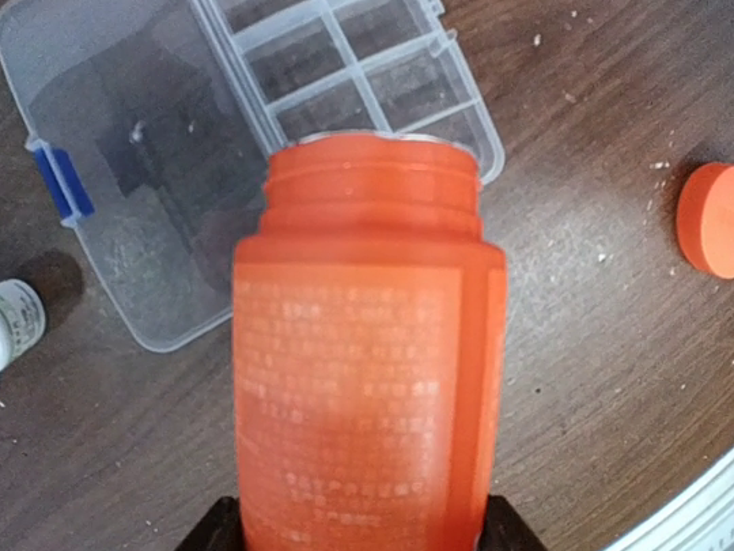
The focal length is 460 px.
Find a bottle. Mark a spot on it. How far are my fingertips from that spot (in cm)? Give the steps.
Where the fingertips would meet: at (358, 523), depth ~ 9.3 cm
Bottle: at (371, 285), depth ~ 6.4 cm
Forward = object depth - fingertip depth = 6.4 - 9.3 = -2.9 cm
Right of the fingertips ~ 0.1 cm
Down from the fingertips ~ -5.3 cm
Total distance = sqrt(forward**2 + right**2 + down**2) = sqrt((-2.9)**2 + 0.1**2 + (-5.3)**2) = 6.0 cm
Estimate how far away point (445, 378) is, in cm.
6.7
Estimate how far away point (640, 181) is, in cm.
16.3
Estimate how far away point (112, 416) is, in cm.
17.6
